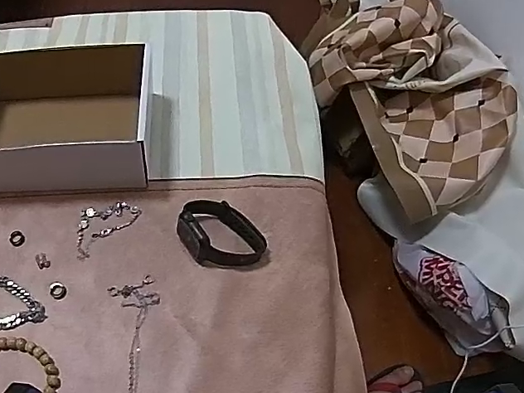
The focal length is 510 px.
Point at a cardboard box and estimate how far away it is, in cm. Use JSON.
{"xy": [42, 121], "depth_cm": 47.9}
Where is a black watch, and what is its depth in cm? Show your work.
Pixel: (194, 237)
Edge pixels: (178, 231), (263, 235)
Apparent size = sqrt((263 - 178)^2 + (235 - 231)^2) = 85 px
Physical size ≈ 7.3 cm
Depth = focal length * physical size / apparent size = 510 * 7.3 / 85 = 43.8 cm
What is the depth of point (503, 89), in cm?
78.1
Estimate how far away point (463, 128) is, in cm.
82.9
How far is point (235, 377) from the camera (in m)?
0.398
